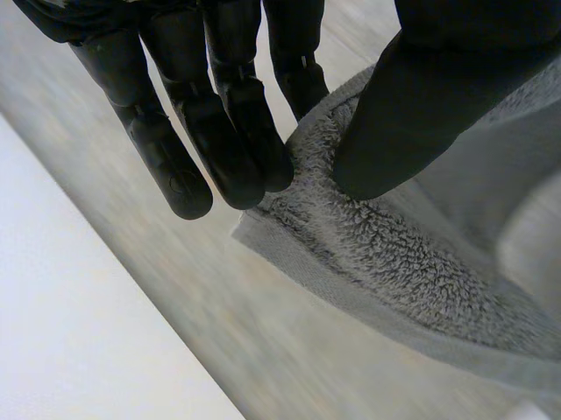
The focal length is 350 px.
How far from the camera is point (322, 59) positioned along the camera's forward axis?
2.002 ft

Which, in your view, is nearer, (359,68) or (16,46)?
(359,68)

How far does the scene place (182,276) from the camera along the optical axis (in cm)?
60.5

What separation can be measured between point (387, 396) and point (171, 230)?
1.467 ft

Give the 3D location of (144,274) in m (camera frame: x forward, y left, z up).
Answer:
(0.617, 0.247, -0.111)

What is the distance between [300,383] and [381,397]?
0.12 metres

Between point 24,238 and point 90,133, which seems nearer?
point 24,238

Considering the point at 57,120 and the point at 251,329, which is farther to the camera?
the point at 57,120

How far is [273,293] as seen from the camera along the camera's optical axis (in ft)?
1.86

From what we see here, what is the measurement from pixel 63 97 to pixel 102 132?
13.7 centimetres

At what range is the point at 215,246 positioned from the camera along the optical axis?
60.0 cm

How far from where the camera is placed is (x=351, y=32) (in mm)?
604

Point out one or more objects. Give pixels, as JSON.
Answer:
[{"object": "grey fleecy towel", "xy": [394, 262]}]

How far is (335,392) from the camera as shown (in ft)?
1.73

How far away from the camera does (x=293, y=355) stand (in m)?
0.55

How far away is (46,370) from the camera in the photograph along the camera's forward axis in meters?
0.44

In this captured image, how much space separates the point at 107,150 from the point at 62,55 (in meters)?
0.25

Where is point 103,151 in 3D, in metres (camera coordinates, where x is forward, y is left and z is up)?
(0.639, 0.332, 0.115)
